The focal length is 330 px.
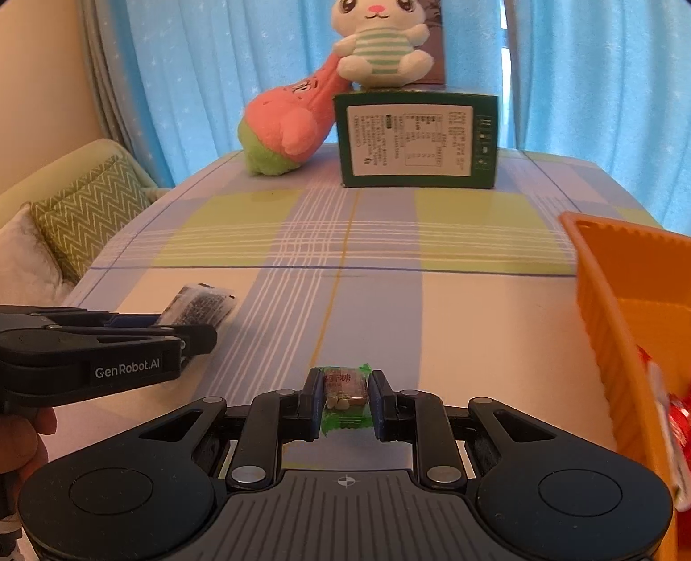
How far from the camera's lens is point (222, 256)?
33.1 centimetres

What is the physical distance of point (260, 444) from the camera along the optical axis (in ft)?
0.21

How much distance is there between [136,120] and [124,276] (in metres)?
1.13

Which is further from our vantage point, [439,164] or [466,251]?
[439,164]

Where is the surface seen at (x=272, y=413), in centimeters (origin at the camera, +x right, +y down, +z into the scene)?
(-1.9, 3.4, 8.1)

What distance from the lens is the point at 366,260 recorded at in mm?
301

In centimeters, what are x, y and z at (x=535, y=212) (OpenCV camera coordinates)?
(22.5, -8.3, 34.8)

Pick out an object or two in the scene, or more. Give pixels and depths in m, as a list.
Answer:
- orange basket (601, 302): 0.151 m
- green-wrapped candy (345, 394): 0.127 m
- green box (416, 140): 0.380 m

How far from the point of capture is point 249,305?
0.883ft

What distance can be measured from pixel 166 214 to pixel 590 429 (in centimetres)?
54.7

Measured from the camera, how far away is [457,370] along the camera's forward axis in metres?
0.20

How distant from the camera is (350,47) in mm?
351

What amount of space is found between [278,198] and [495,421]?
0.40 metres

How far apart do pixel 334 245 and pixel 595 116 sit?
24.80 inches

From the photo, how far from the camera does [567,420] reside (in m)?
0.16

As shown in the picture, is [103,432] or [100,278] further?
[100,278]

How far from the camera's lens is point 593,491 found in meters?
0.04

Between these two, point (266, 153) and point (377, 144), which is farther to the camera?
point (266, 153)
